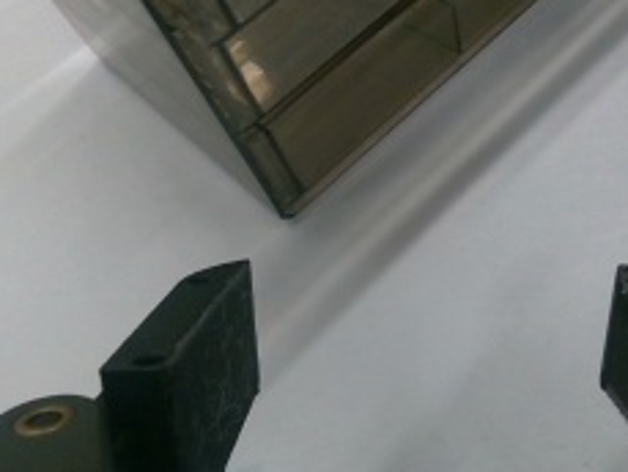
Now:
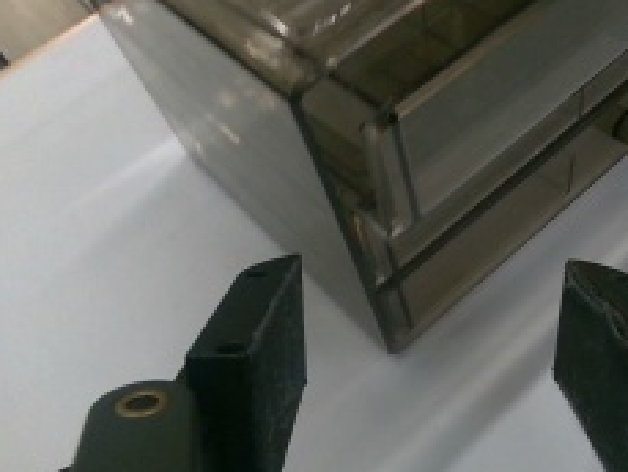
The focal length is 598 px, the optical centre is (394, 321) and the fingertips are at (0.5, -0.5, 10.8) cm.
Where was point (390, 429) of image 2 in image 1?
[284, 288]
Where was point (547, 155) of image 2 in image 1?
[408, 0]
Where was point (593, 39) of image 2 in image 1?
out of view
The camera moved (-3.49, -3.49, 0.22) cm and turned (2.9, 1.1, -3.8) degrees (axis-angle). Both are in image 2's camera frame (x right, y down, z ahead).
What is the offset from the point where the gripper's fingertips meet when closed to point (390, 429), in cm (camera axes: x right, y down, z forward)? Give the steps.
Match in image 1: (284, 288)
Lens distortion: small
Corrected for the turn = (284, 288) rotated by (-2.9, -1.1, 3.8) degrees = (274, 311)
Disparity in y = 311 - 429 = -118 px
Pixels from centre = 311 - 321 = -10 px
Depth = (focal length * move down - pixels from centre * move ahead) / disparity = (598 * (-3.49) - (-10) * 0.22) / (-118) = (-2087.02 - (-2.2)) / (-118) = -2084.82 / (-118) = 17.7 cm
Right of the camera = (x - centre x) * depth / focal length = (390 - 394) * 17.7 / 598 = -0.1 cm
Down from the camera = (y - centre y) * depth / focal length = (429 - 321) * 17.7 / 598 = 3.2 cm
From the fingertips = (right, down, depth) - fingertips = (-0.1, 3.2, 17.7) - (0.5, -0.5, 10.8) = (-0.6, 3.7, 6.9) cm
If I closed now, would that point be between the fingertips? no
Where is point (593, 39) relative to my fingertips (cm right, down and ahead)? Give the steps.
Match in image 1: out of view, so can't triangulate
Estimated depth ≈ 13.5 cm
Right of the camera = (x - centre x) * depth / focal length = (593 - 394) * 13.5 / 598 = 4.5 cm
Down from the camera = (y - centre y) * depth / focal length = (39 - 321) * 13.5 / 598 = -6.4 cm
From the fingertips = (right, down, depth) - fingertips = (4.5, -6.4, 13.5) - (0.5, -0.5, 10.8) = (4.0, -5.9, 2.7) cm
If I closed now, would that point be between the fingertips? no
